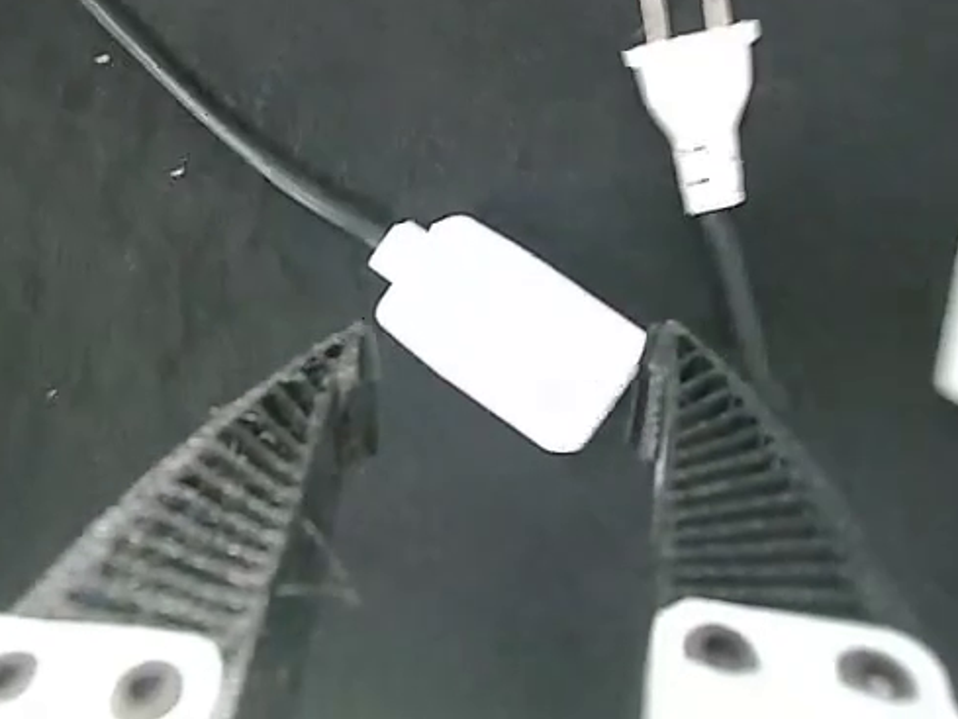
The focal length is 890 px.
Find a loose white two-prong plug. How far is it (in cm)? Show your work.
Position in the image: (694, 100)
Edge pixels: (647, 106), (750, 63)
Size in pixels = sqrt((750 - 647)**2 + (106 - 63)**2) = 112 px
Physical size ~ 2.4 cm
Distance from the camera = focal length * physical size / size in pixels = 890 * 2.4 / 112 = 19.1 cm
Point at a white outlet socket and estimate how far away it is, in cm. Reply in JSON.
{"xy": [508, 332], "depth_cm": 18.3}
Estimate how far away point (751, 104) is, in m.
0.196
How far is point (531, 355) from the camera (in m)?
0.182
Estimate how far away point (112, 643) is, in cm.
7.5
